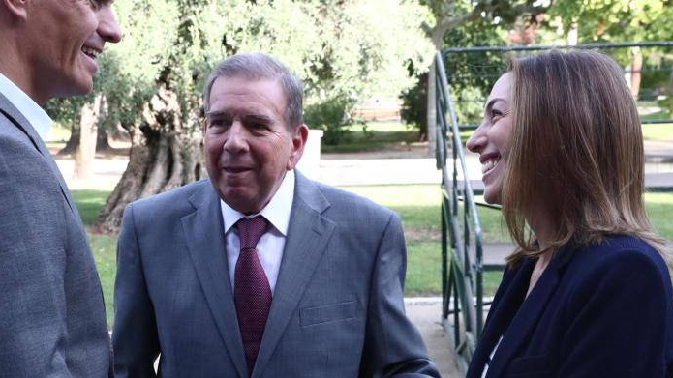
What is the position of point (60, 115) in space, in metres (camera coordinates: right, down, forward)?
(-3.92, -1.05, 14.14)

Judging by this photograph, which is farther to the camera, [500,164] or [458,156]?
[458,156]

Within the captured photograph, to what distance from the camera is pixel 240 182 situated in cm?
300

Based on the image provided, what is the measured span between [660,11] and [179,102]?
12962mm

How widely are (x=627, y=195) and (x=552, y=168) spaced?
171 millimetres

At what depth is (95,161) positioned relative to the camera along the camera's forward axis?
31.5 metres

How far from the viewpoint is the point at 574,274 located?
6.74 feet

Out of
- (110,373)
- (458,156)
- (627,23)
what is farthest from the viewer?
(627,23)

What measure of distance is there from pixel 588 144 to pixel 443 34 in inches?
1234

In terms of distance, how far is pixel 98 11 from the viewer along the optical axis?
2.07 meters

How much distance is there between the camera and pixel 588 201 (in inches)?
85.2

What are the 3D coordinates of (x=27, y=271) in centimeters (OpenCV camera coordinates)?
(-54, 14, 176)

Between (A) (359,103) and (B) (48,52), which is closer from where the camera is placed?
(B) (48,52)

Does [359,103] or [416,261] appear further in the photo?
[359,103]

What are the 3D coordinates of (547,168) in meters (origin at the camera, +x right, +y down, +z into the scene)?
(0.46, -0.04, 2.18)

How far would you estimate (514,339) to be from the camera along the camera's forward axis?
2.14m

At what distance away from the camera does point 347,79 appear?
14477 millimetres

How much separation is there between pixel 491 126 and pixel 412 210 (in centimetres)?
1540

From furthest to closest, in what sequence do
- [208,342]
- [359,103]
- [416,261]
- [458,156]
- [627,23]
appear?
[627,23] > [359,103] > [416,261] > [458,156] > [208,342]

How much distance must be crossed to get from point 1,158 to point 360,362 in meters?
1.56

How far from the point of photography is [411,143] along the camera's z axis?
35494mm

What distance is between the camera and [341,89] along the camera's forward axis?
1463 centimetres

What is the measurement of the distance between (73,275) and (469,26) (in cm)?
3492
